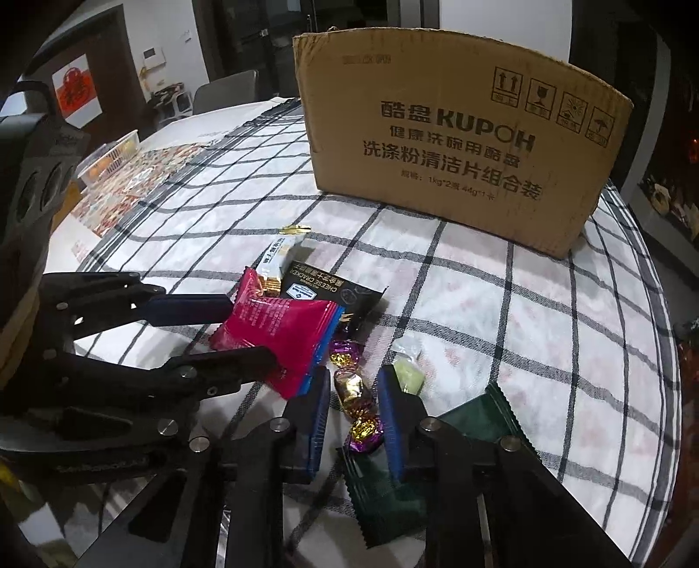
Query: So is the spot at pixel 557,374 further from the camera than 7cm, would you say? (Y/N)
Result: Y
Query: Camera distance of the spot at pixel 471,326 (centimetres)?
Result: 15.1cm
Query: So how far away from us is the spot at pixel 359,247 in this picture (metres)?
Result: 0.194m
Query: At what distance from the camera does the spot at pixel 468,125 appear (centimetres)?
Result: 13.1cm
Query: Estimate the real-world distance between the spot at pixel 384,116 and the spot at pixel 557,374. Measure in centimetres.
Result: 20.1cm
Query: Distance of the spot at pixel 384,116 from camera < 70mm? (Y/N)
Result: N
